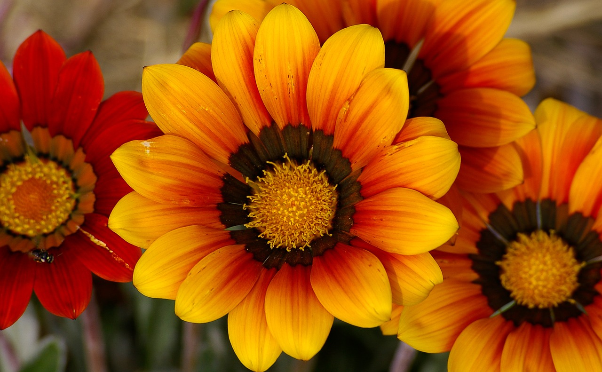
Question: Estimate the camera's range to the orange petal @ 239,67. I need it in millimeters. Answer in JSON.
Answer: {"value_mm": 177}

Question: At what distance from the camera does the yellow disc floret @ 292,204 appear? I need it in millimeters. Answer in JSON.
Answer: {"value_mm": 192}

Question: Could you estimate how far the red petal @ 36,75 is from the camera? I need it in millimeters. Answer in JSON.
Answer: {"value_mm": 189}

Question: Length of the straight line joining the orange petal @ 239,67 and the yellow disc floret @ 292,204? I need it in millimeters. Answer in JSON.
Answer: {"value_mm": 34}

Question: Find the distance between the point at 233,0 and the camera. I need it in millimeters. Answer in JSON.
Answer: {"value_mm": 188}

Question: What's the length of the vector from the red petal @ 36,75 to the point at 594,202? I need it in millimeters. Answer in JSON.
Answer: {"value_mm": 130}

